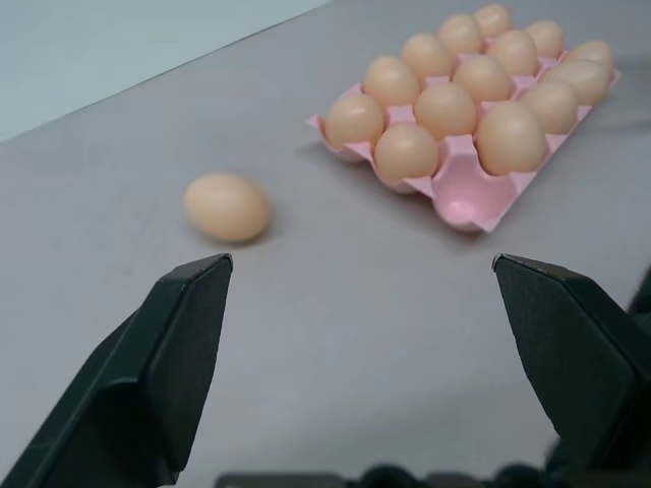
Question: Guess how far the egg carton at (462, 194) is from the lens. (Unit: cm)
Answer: 24.9 centimetres

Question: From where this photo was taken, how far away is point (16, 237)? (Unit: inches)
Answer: 9.1 inches

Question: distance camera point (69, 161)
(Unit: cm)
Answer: 27.0 centimetres

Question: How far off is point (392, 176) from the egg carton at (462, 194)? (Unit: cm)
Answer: 4.9 centimetres

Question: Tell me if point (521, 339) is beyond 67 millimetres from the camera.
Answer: yes

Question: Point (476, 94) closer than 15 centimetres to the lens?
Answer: no

